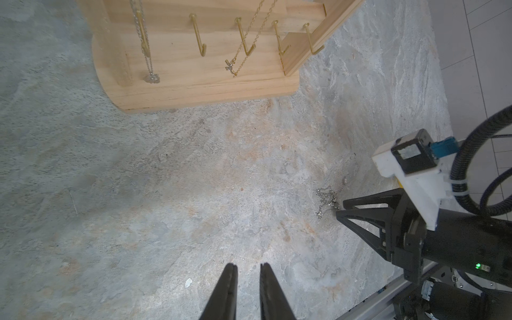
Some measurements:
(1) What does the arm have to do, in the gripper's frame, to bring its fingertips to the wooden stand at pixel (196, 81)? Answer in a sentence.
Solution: The fingertips need to go 6 cm to the left, 8 cm up and 17 cm forward.
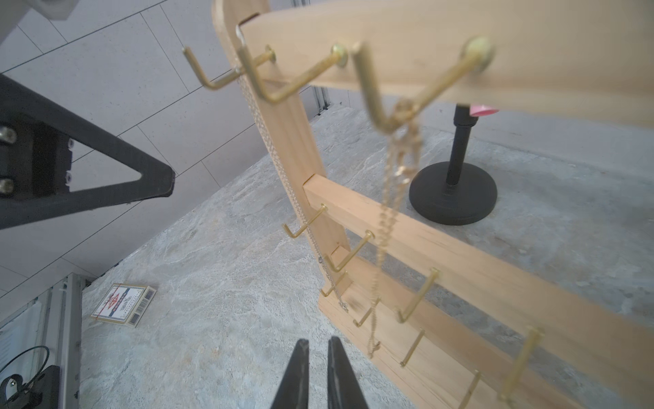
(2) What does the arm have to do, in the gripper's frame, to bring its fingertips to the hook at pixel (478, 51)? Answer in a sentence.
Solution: The fingertips need to go 3 cm to the right, 10 cm up and 0 cm back.
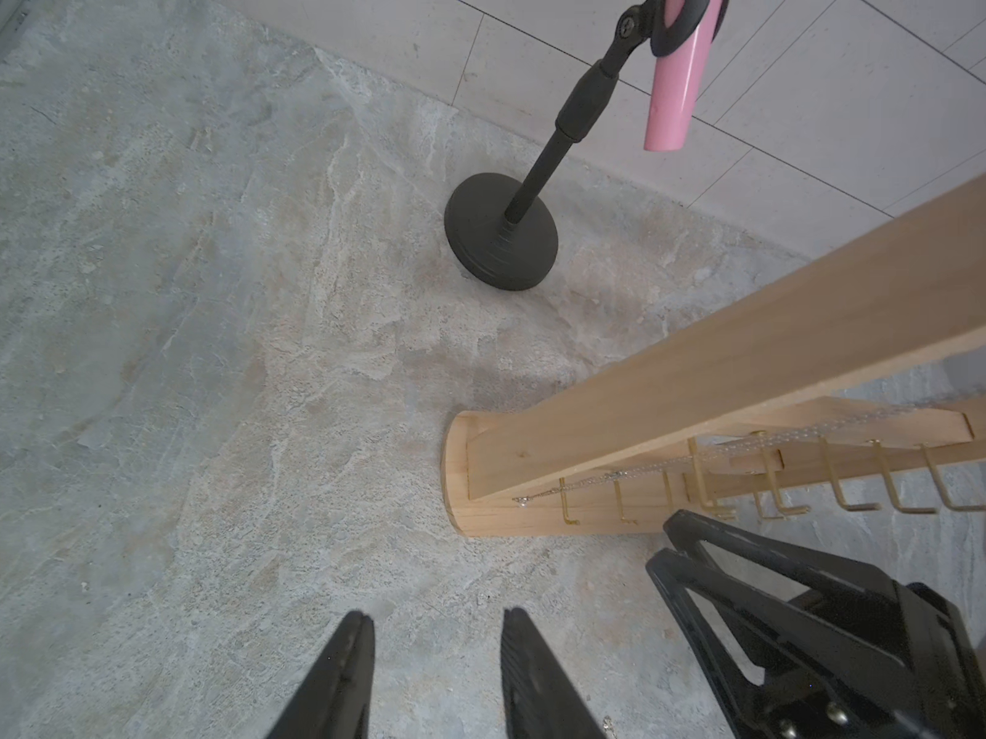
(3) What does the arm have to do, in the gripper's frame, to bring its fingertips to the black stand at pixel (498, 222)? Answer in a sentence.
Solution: The fingertips need to go 5 cm to the right, 4 cm up and 34 cm forward.
